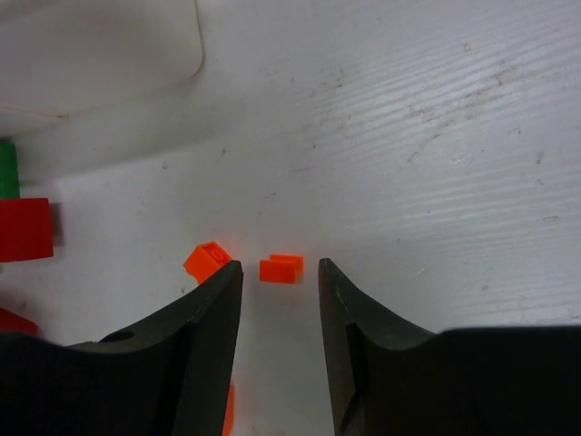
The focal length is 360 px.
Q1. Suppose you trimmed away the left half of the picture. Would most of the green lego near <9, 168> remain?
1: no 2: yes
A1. 1

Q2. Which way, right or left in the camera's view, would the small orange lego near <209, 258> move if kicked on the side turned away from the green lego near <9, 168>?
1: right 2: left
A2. 2

